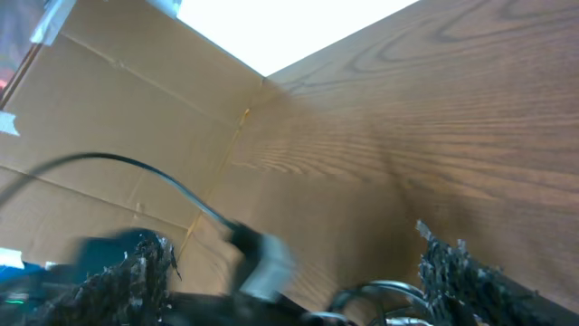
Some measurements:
[request] How much deeper does point (331, 81) sit in the image than point (436, 305)? Roughly is fine. Spell it out.
[reply] Fifty-six centimetres.
[request] Along the viewing direction, how far away is point (468, 143)? Roughly is fine. Spell it out.
[reply] Thirty-two centimetres.
[request] How far off is point (128, 287) from whoever took this picture? Roughly is fine. Spell it out.
[reply] Seven centimetres.
[request] How far would I have to move to get from point (428, 60) to point (441, 230) in a straight line? Roughly is fine. Spell it out.
[reply] Twenty-six centimetres.
[request] Could you estimate how much farther point (240, 220) is from the camera than point (428, 60)? Roughly is fine. Spell it out.
[reply] Twenty-eight centimetres.
[request] Find the depth of point (441, 230). Roughly is fine. Spell it out.
[reply] Thirty-one centimetres.
[request] I need the actual distance from point (240, 220) to point (331, 81), not the on-screen one. Roughly is fine. Spell it out.
[reply] Thirty-nine centimetres.
[request] Compute the norm of the vector from point (128, 287) to point (436, 305). Roughly is fine. Spell it out.
[reply] Nine centimetres.
